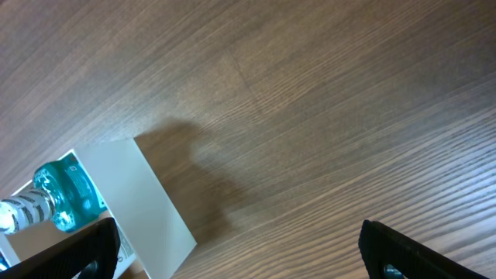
**Question:** I want to know the distance between the gripper fingertips and the blue mouthwash bottle. Give it in centimeters. Just the number.
**Answer:** 24

